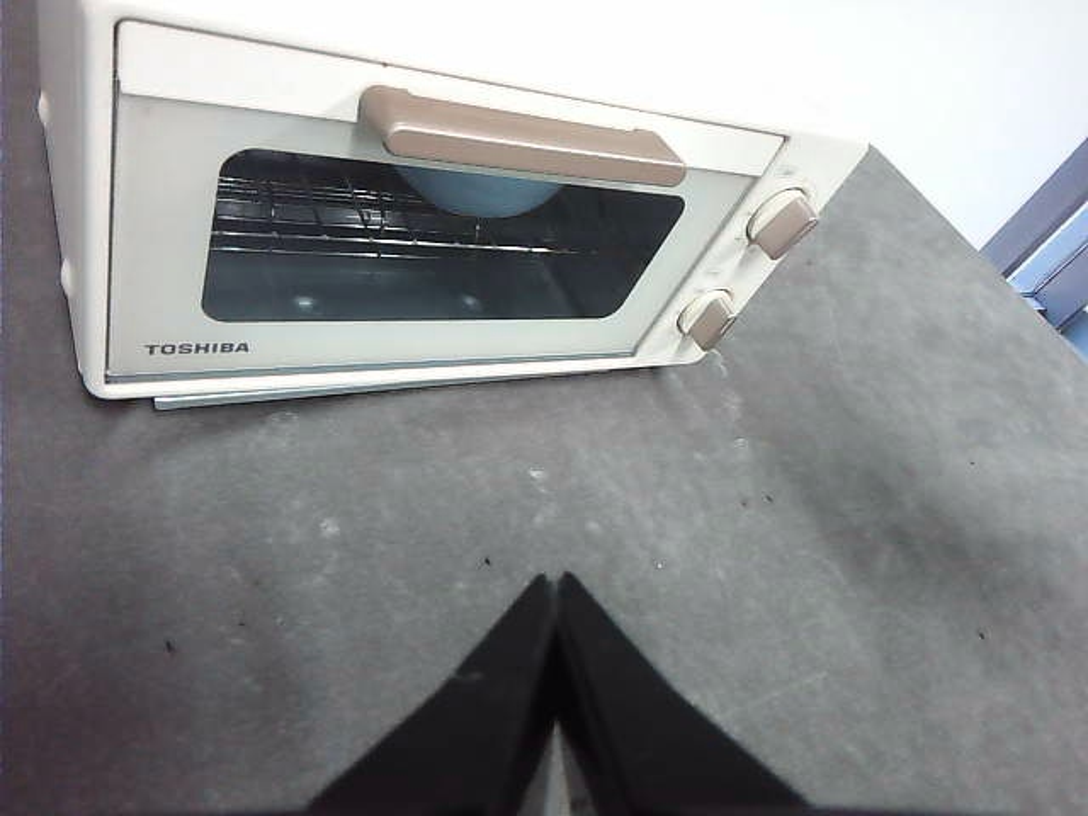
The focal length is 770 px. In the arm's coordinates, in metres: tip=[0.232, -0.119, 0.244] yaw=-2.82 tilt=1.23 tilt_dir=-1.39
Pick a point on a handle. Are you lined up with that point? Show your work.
Handle: at (417, 126)
Spot straight below the gripper: below the picture
Offset right in the picture ~ -0.045 m
Offset up in the picture ~ 0.182 m
Picture right, in the arm's axes = (cos(yaw), sin(yaw)) = (cos(-2.82), sin(-2.82)) = (-0.949, -0.316)
Picture up, in the arm's axes = (-sin(yaw), cos(yaw)) = (0.316, -0.949)
Move = offset right * picture right + offset up * picture up = -0.045 * (-0.949, -0.316) + 0.182 * (0.316, -0.949) = (0.100, -0.158) m
Target = tip + move = (0.232, -0.119) + (0.100, -0.158) = (0.332, -0.277) m
Distance to move = sqrt(0.100**2 + (-0.158)**2) = 0.187 m
Lined up (within 0.02 m)? 0.187 >= 0.02, so no
